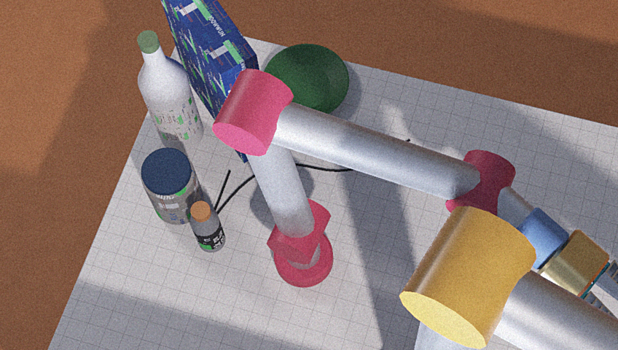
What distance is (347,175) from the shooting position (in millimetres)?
1739

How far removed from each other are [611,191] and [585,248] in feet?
1.22

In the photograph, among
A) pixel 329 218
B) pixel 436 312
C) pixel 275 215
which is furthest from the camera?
pixel 329 218

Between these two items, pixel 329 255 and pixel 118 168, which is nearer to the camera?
pixel 329 255

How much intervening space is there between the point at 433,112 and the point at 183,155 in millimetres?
443

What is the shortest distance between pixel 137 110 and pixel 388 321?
110.1cm

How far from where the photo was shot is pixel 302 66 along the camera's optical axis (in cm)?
182.5

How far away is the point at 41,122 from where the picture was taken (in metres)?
2.52

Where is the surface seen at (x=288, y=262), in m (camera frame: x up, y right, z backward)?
(-0.137, -0.033, -1.645)

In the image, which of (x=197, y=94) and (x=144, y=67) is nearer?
(x=144, y=67)

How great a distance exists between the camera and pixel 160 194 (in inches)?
63.29

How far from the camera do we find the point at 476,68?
2.51 metres

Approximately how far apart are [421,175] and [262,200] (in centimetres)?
46.0

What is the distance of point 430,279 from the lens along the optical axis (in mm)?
930

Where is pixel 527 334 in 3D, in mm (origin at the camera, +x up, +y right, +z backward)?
(-145, 199, -955)

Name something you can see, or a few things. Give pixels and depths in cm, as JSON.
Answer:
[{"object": "jar", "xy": [171, 184], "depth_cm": 160.4}, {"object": "box", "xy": [209, 49], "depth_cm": 150.5}]

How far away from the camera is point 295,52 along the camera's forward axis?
182.3 cm

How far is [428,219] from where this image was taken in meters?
1.70
